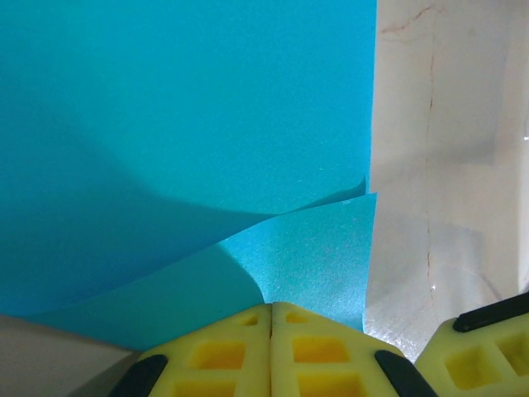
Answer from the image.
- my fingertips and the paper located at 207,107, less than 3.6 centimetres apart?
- No.
